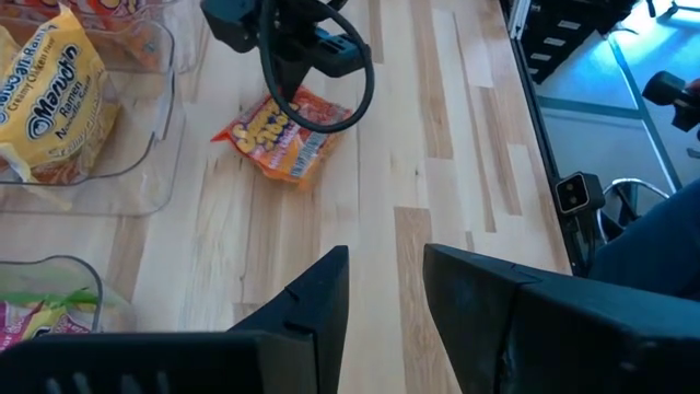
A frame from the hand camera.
Input: At what distance from the camera does the spot at pixel (632, 137) appear?
[A] 906 mm [B] 1992 mm [C] 9643 mm [D] 4383 mm
Output: B
Input: How much deeper does the spot at pixel (620, 62) sit in the image than the spot at pixel (569, 208)?
[A] 5923 mm [B] 4013 mm [C] 2720 mm [D] 1843 mm
Output: D
Input: Tell me the distance between the spot at pixel (585, 230) and the spot at pixel (176, 189).
[A] 1543 mm [B] 274 mm [C] 487 mm [D] 867 mm
Output: C
